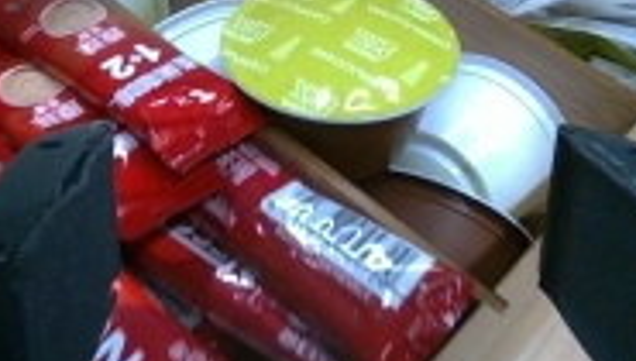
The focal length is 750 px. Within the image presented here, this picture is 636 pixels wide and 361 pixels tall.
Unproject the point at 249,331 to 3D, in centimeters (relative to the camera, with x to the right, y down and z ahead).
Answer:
(-1.4, 3.0, 15.0)

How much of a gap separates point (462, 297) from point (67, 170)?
3.43 inches

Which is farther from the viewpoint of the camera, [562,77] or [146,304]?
[562,77]

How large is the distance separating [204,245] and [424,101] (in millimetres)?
54

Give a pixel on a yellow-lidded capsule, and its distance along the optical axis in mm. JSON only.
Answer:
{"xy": [338, 49], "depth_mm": 161}

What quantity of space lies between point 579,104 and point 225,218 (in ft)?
0.318

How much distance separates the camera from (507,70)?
0.648ft

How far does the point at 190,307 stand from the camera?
6.13 inches

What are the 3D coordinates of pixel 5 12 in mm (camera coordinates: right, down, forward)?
(-74, -40, 168)

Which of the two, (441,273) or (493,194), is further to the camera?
(493,194)

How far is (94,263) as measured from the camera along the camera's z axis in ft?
0.266

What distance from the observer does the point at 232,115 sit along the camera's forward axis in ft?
0.500

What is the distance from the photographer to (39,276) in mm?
65

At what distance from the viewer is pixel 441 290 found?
5.53 inches

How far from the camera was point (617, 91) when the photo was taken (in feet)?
0.596

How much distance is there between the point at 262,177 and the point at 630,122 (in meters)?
0.092

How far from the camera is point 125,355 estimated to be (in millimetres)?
126

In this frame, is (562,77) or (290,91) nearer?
(290,91)
